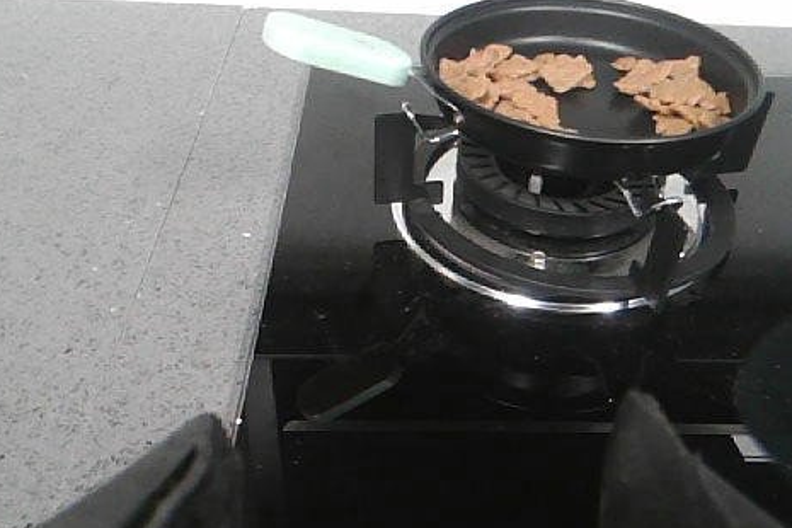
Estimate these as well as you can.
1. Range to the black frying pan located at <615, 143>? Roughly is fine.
That's 344 mm.
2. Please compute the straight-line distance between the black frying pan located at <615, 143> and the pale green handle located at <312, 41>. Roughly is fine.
They're about 130 mm apart.
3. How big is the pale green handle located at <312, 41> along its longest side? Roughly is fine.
It's 61 mm long.
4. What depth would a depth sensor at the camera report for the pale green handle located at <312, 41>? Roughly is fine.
Roughly 335 mm from the viewpoint.
